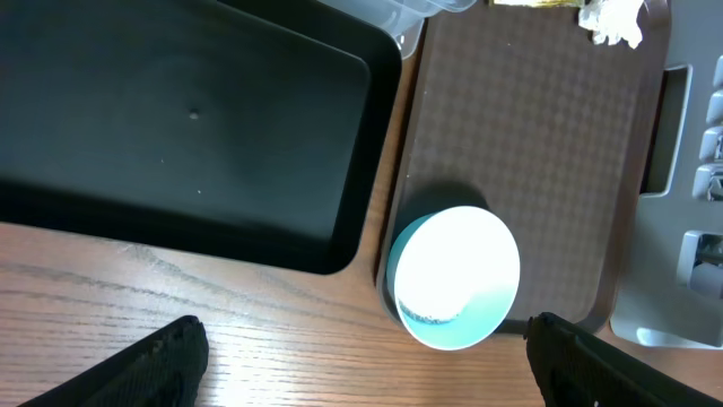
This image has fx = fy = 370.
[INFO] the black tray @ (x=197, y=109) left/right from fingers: left: 12.1 centimetres
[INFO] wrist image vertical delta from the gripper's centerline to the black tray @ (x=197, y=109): up: 1.7 centimetres
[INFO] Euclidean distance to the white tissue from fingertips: 41.6 centimetres
